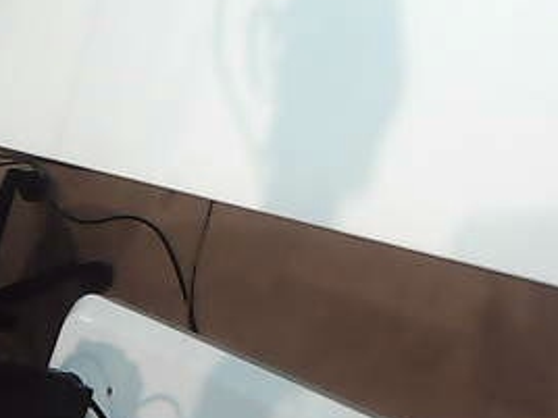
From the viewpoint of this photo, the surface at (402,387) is 55.2 in away.
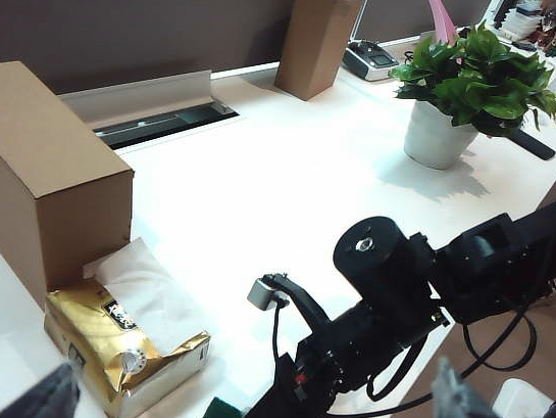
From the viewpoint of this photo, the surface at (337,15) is 39.1 in away.
